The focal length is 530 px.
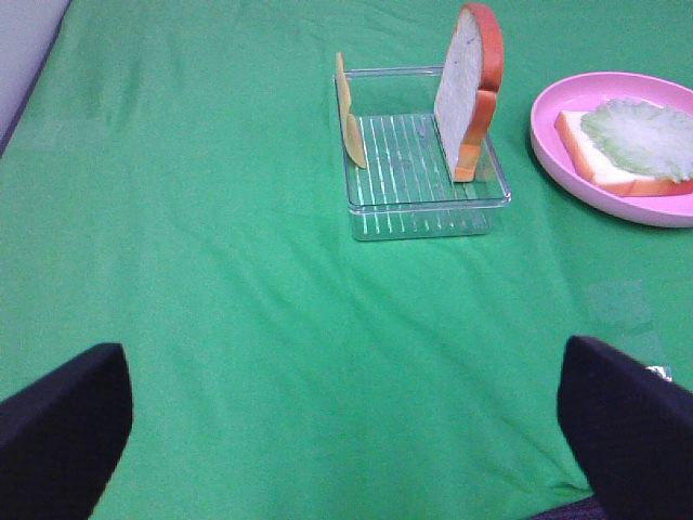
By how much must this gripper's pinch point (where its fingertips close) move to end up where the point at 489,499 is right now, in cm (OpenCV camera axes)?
(8.9, 13.0, 21.1)

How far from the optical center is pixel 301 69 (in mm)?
623

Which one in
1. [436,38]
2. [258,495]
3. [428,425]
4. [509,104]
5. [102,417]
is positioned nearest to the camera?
[102,417]

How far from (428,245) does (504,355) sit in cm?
11.3

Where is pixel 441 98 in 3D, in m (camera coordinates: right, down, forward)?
(0.096, -0.138, 0.534)

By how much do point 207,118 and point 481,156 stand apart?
0.933ft

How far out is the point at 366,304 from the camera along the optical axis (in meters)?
0.419

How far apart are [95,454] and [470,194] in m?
0.434

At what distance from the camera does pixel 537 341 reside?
40.1 cm

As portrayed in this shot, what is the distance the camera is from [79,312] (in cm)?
41.2

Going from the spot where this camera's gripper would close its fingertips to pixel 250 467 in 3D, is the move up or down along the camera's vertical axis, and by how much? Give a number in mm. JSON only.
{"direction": "down", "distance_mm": 115}

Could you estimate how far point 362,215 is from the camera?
1.449ft

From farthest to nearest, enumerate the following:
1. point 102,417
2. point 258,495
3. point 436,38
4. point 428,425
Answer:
point 436,38
point 428,425
point 258,495
point 102,417

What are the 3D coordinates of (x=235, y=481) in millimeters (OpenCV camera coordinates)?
(-68, 153, 336)

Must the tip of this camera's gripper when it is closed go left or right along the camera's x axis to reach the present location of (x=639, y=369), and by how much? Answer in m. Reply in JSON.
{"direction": "right", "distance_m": 0.055}

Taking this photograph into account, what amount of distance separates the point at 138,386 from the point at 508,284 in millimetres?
290

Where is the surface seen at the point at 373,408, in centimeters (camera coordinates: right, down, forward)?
(1.9, 11.8, 36.6)

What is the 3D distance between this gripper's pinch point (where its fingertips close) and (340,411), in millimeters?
260

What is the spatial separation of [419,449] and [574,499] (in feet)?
0.320

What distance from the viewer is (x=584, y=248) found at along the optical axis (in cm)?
45.9

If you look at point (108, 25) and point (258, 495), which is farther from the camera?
point (108, 25)

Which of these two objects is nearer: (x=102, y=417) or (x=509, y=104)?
(x=102, y=417)

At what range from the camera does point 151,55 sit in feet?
2.086

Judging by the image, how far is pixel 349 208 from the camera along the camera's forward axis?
0.440 metres

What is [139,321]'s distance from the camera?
0.408 metres

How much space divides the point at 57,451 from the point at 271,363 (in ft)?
0.984

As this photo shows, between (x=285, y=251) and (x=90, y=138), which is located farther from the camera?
(x=90, y=138)
